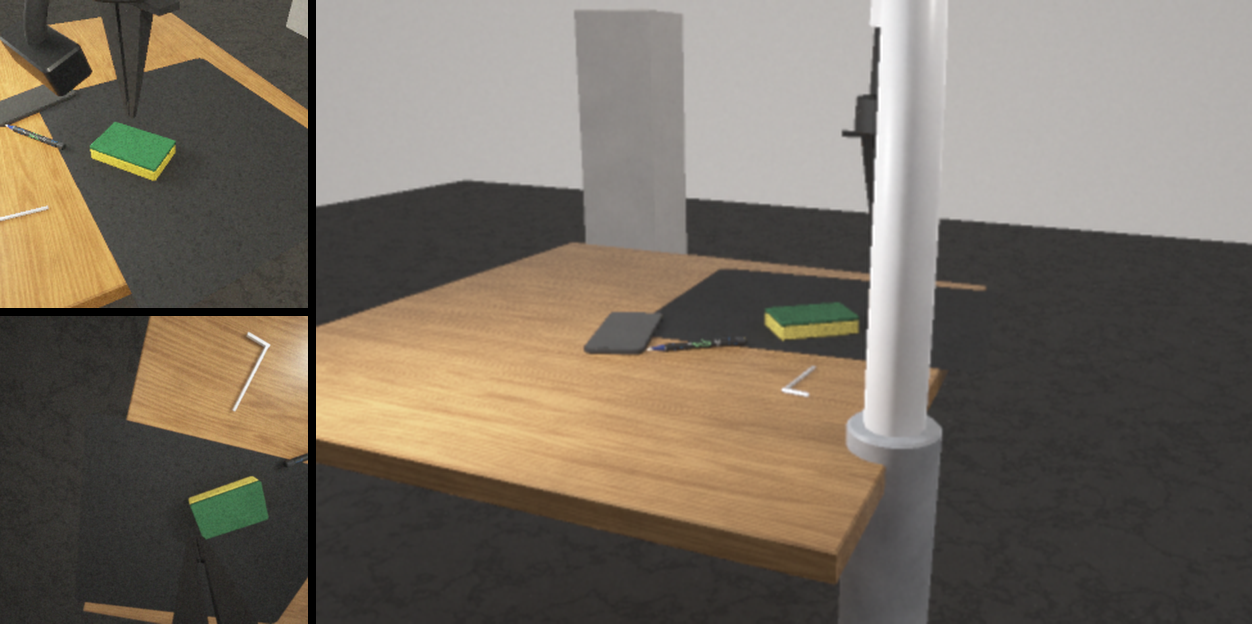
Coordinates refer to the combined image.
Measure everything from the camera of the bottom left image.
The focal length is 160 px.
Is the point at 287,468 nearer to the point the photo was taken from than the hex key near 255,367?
No.

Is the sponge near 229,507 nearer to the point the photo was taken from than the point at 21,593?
Yes.

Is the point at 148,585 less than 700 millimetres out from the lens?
Yes.

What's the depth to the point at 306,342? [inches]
6.8 inches.

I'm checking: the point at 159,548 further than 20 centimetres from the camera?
Yes.

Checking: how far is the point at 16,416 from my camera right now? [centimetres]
89.9 centimetres.

